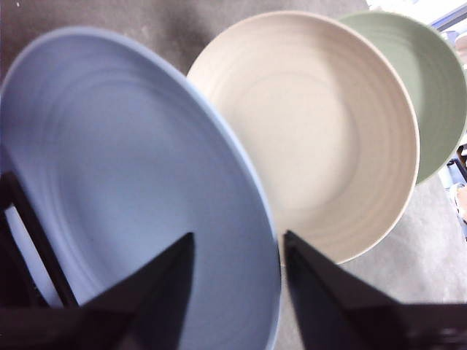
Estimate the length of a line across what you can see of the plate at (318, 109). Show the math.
Physical size ≈ 16.4 cm
Opposite edges: (258, 15), (383, 235)
Size in the image = √((383 - 258)² + (235 - 15)²) = 253 px
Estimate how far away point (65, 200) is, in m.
0.185
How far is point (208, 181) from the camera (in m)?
0.139
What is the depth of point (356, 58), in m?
0.214
